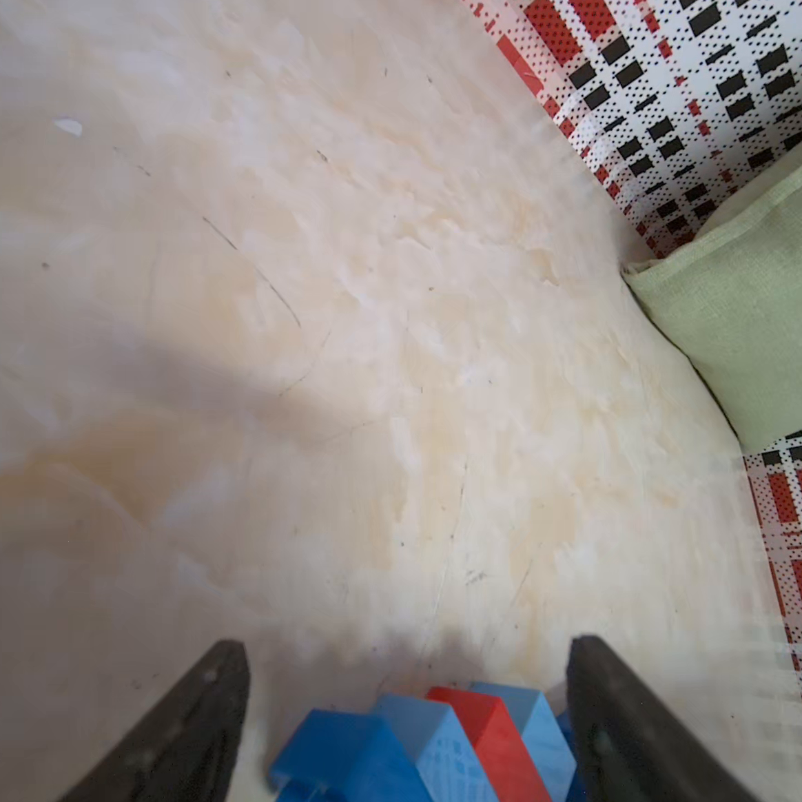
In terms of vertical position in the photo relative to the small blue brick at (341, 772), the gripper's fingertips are further up.
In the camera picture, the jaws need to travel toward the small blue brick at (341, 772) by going down.
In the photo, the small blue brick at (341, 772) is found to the left of the gripper.
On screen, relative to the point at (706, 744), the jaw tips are higher.
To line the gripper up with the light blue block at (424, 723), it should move 0.2 inches to the right and 2.1 inches down.
